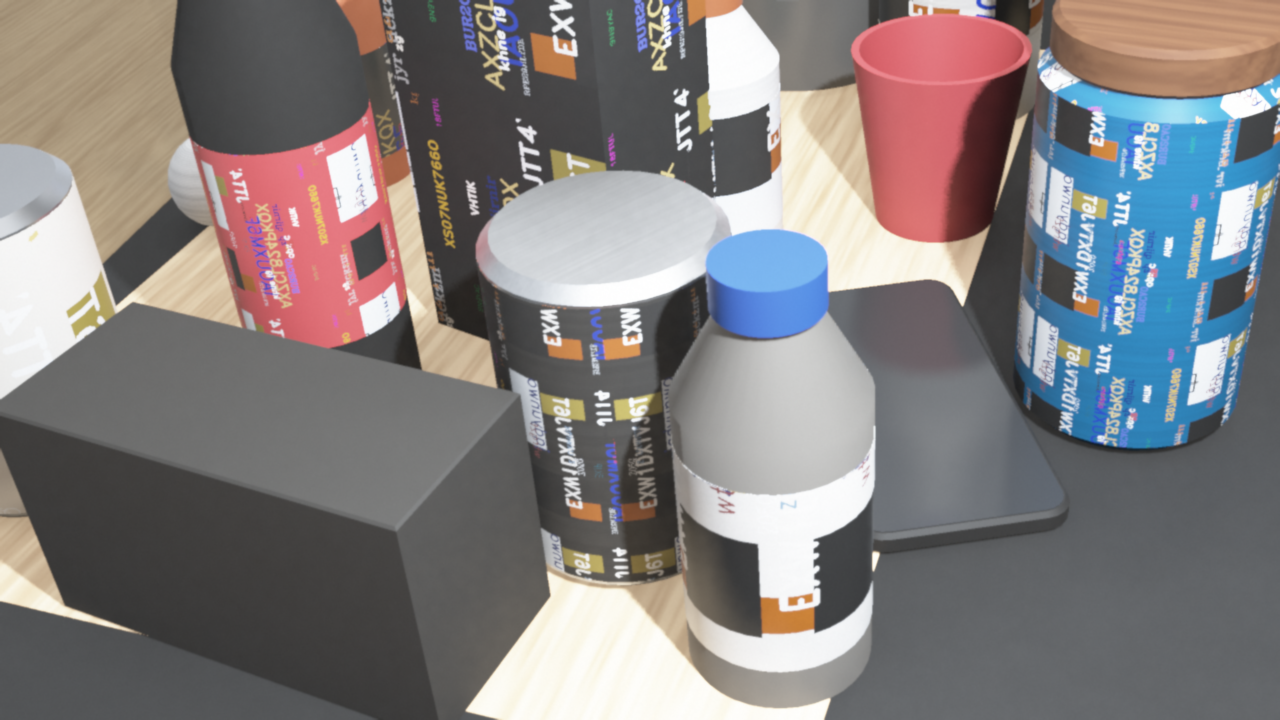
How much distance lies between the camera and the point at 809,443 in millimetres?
364

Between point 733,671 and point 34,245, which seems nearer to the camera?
point 733,671

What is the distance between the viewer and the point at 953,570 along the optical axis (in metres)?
0.456

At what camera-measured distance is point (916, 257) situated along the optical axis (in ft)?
1.994

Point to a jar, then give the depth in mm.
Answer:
(1147, 216), 441 mm

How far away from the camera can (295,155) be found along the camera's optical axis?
472mm

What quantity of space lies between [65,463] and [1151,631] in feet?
1.037

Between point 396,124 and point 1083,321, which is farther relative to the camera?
point 396,124

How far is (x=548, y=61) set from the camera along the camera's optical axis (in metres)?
0.484

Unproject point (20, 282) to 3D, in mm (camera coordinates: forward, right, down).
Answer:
(466, -195, -24)

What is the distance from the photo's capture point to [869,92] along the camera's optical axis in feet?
1.927

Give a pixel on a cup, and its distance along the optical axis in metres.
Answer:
(938,124), 0.577 metres

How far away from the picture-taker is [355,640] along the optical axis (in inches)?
16.00

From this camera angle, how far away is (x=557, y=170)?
1.666ft

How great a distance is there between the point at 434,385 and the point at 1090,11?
0.223 meters

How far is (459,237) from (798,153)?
0.661 feet

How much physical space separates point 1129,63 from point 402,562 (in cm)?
24.5

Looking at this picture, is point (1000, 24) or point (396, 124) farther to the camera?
point (396, 124)

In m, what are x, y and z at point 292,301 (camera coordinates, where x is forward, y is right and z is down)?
(0.501, -0.117, -0.020)
